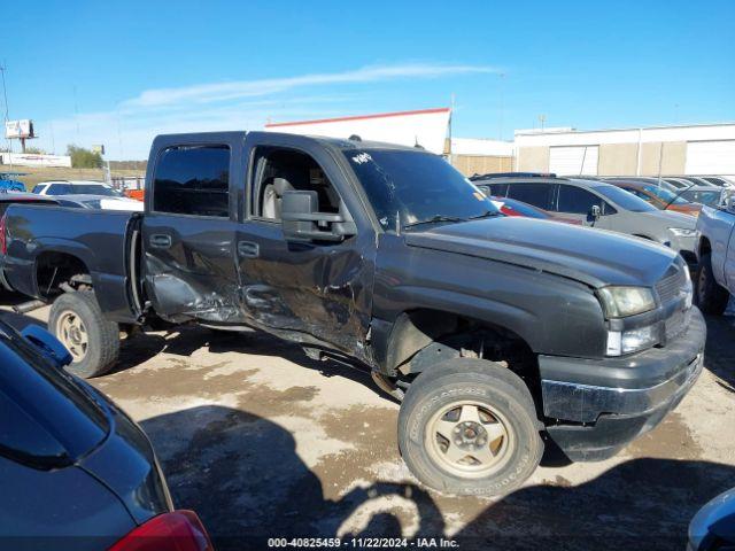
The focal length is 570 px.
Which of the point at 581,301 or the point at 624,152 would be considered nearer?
the point at 581,301

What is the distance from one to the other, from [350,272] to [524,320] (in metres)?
1.19

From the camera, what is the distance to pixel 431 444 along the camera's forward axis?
344 cm

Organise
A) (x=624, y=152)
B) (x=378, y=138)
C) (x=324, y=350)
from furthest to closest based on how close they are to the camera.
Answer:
(x=624, y=152)
(x=378, y=138)
(x=324, y=350)

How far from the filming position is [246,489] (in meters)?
3.44

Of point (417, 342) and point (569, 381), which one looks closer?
point (569, 381)

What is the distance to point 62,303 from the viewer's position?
5398 millimetres

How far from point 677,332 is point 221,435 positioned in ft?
10.2

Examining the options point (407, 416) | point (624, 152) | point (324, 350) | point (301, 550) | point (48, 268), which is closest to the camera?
point (301, 550)

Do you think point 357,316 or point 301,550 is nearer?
point 301,550

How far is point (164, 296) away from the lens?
15.6ft

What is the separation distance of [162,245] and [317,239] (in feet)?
5.40

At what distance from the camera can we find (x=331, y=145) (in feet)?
13.2

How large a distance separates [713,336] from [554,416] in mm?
4430

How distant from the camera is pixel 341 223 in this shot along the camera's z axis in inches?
146

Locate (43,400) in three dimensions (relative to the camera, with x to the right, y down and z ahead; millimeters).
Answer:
(-882, 339, 1556)

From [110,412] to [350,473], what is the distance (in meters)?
2.08

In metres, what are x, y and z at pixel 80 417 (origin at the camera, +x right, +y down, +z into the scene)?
(-0.81, 0.40, 1.61)

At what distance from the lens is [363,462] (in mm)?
3760

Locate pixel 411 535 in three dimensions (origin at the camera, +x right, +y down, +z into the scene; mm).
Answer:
(232, 1364, 3000)

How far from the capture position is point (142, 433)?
1896 millimetres

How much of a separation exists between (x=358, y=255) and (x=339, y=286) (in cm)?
27

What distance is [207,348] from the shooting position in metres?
6.34
